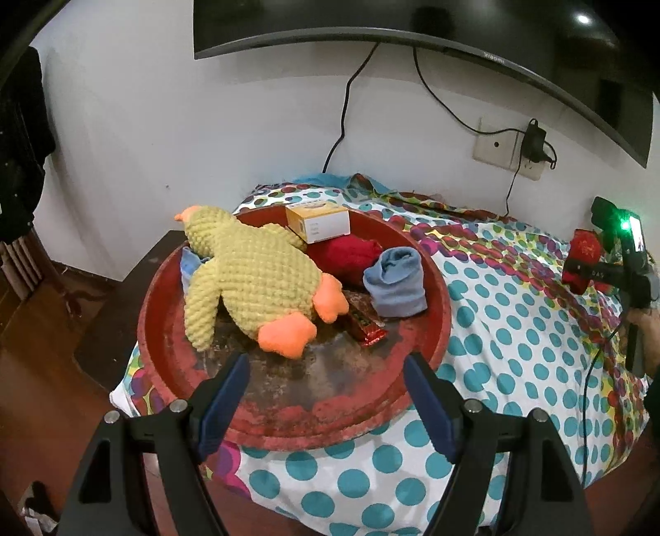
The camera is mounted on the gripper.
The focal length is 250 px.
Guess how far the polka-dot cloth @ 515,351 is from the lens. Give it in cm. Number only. 22.7
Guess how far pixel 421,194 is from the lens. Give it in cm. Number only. 47.3
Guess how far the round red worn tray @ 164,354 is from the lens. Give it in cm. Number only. 21.5
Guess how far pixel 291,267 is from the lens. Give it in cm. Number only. 21.4
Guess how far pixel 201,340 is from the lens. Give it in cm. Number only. 20.0
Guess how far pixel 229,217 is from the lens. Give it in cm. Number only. 25.0
